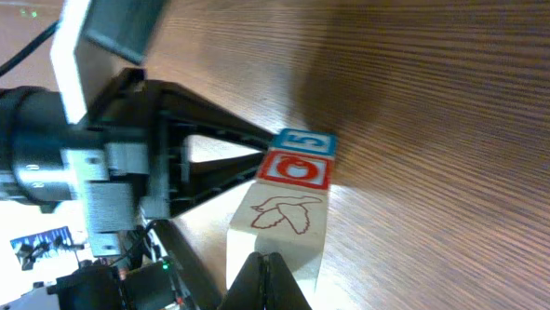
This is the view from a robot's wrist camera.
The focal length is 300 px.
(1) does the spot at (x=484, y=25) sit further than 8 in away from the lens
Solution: no
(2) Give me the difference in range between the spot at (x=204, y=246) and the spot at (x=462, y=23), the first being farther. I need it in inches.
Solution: ~10.3 in
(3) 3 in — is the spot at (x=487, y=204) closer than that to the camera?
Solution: no
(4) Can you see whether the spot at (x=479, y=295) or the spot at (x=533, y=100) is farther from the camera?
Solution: the spot at (x=479, y=295)
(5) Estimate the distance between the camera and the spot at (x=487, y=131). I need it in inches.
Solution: ~4.3 in
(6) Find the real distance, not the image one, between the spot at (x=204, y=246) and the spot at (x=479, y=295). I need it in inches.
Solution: ~12.1 in
